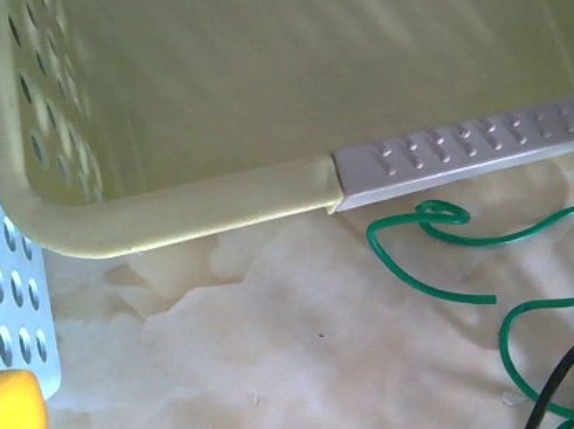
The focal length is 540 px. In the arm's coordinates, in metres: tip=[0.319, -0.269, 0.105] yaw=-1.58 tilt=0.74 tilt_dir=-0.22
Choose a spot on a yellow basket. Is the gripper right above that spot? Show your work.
Yellow basket: at (191, 40)
Where the gripper would land: (258, 379)
Gap right in the picture ≈ -0.029 m
Gap up in the picture ≈ 0.121 m
Picture right, in the arm's axes = (cos(yaw), sin(yaw)) = (cos(-1.58), sin(-1.58)) = (-0.009, -1.000)
Picture up, in the arm's axes = (-sin(yaw), cos(yaw)) = (1.000, -0.009)
Move = gap right × picture right + gap up × picture up = -0.029 × (-0.009, -1.000) + 0.121 × (1.000, -0.009) = (0.121, 0.028) m
Goal = tip + move = (0.319, -0.269) + (0.121, 0.028) = (0.440, -0.241) m
Distance to move = √(0.121² + 0.028²) = 0.124 m
Lined up (within 0.02 m)? 0.124 ≥ 0.02, so no
